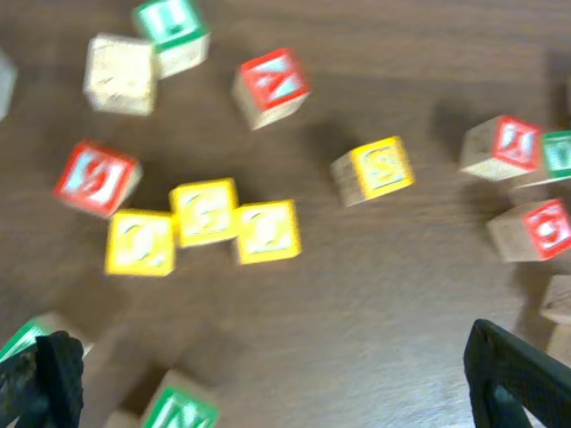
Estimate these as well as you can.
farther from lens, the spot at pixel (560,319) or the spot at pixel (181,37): The spot at pixel (560,319)
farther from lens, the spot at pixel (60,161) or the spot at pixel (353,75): The spot at pixel (353,75)
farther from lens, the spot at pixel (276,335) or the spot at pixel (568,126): The spot at pixel (568,126)
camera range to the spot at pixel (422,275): 0.261 m
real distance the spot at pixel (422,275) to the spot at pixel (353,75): 0.143 m
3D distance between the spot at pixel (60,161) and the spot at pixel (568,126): 0.360 m
